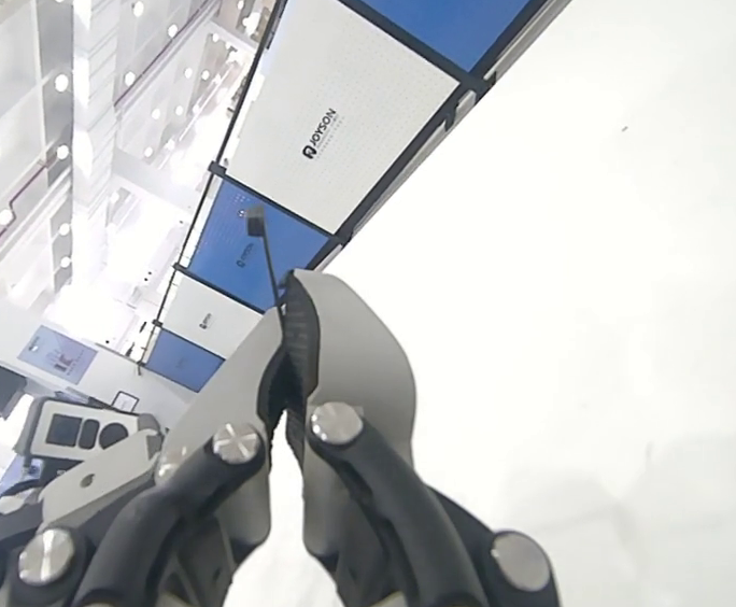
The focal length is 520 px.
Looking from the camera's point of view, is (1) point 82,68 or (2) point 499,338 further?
(1) point 82,68

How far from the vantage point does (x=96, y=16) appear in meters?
6.841

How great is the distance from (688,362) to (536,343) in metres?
0.076

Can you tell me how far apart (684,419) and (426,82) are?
8.734ft

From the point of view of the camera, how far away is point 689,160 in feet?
0.754

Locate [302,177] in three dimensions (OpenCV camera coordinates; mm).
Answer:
(-416, -806, 3081)

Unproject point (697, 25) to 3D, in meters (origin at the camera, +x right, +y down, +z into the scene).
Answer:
(0.160, -0.137, 0.271)

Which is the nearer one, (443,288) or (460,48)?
(443,288)

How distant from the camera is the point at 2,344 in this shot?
464.8cm

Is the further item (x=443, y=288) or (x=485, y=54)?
(x=485, y=54)

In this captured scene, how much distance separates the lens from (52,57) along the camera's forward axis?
6723mm

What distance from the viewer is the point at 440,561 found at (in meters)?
0.070

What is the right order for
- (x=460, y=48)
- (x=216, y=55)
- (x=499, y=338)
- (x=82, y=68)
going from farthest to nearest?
1. (x=216, y=55)
2. (x=82, y=68)
3. (x=460, y=48)
4. (x=499, y=338)

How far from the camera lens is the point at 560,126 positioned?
33.9 centimetres

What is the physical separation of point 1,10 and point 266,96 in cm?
539.7

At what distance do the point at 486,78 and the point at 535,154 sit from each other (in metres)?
2.425

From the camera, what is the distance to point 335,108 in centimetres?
269.9

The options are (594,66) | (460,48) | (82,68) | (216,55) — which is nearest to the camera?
(594,66)

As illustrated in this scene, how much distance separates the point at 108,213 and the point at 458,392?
8351 mm

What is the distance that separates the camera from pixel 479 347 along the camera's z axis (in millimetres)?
291

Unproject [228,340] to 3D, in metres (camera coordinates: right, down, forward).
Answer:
(-1.377, 0.361, 4.677)

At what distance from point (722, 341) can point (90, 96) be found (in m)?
8.840

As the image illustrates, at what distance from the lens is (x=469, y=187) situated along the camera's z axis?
41.9 centimetres
